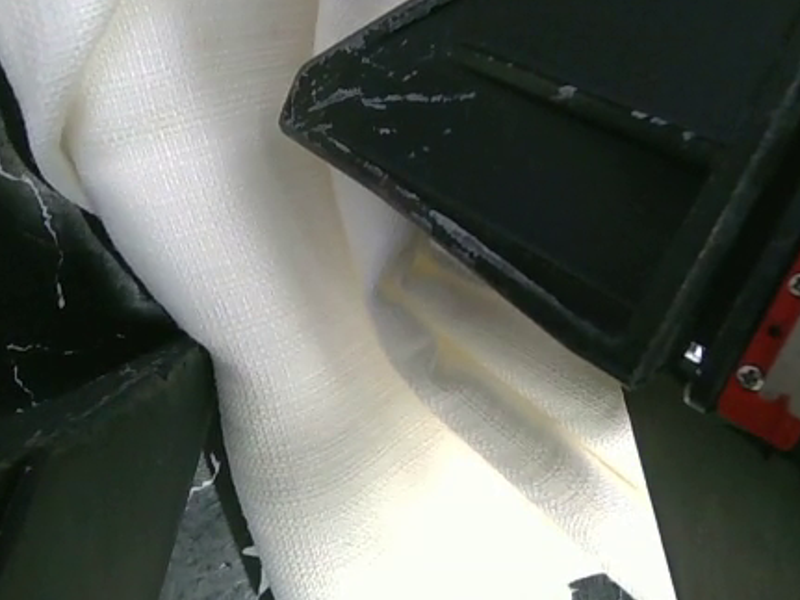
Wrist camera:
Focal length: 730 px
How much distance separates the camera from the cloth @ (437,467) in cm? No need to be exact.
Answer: 18
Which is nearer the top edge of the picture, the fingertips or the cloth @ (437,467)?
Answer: the fingertips
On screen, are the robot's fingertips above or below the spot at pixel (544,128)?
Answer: below
